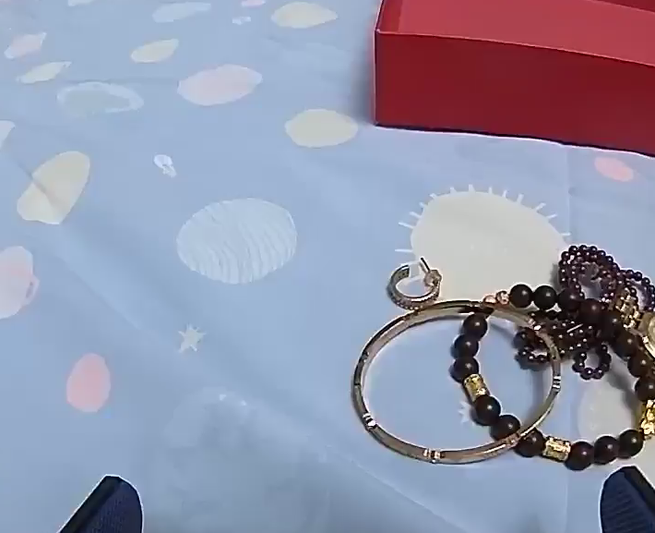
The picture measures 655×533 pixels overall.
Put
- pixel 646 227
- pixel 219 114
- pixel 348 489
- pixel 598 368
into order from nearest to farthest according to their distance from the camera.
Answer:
pixel 348 489 < pixel 598 368 < pixel 646 227 < pixel 219 114

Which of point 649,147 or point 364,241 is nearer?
point 364,241

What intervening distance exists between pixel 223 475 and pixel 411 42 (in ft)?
0.602

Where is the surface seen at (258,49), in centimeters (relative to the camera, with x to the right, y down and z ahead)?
(-4.4, -13.4, 33.3)

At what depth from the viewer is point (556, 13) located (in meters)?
0.367

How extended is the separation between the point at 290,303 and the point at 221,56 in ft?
0.671

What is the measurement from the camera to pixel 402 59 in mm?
234

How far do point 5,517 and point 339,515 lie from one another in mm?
101

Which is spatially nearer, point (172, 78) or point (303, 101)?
point (303, 101)

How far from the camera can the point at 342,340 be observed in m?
0.178

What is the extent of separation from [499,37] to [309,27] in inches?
4.83

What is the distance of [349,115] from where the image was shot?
0.270 meters

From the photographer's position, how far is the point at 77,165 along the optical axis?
25.8 cm

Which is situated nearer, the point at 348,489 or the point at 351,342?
the point at 348,489

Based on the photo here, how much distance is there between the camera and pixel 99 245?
21.6 cm

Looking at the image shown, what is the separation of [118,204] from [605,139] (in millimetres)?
223

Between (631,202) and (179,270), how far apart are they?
0.187 metres

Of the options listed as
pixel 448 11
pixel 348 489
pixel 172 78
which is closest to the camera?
pixel 348 489

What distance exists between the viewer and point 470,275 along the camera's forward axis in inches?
7.65

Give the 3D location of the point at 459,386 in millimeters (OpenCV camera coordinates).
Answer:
(39, 36, 164)

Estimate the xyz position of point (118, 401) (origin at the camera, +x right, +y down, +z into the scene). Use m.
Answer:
(-0.066, 0.041, 0.166)

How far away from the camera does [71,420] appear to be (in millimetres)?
161

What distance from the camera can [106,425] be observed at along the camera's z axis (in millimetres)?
160
